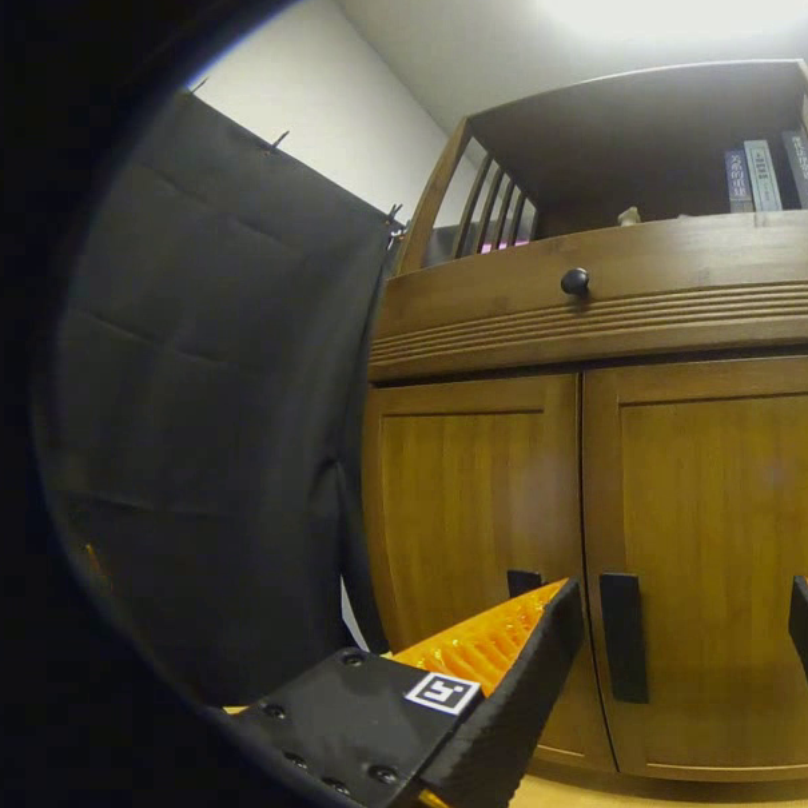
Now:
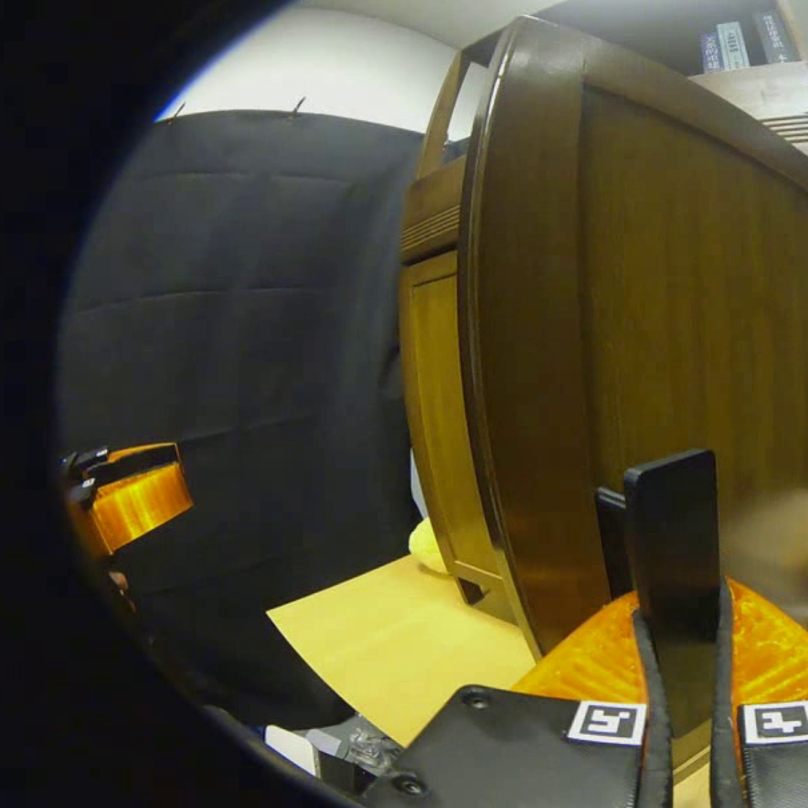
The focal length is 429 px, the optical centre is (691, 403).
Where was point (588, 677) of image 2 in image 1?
on the gripper
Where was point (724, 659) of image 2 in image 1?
on the gripper
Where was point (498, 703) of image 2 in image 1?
on the gripper
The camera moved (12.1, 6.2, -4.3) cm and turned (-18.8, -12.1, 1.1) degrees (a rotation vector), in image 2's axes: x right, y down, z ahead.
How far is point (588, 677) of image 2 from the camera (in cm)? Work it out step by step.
In image 1: it moves with the camera, so can't triangulate
Depth ≈ 7.6 cm
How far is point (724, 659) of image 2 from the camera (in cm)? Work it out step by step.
In image 1: it moves with the camera, so can't triangulate
Depth ≈ 8.5 cm
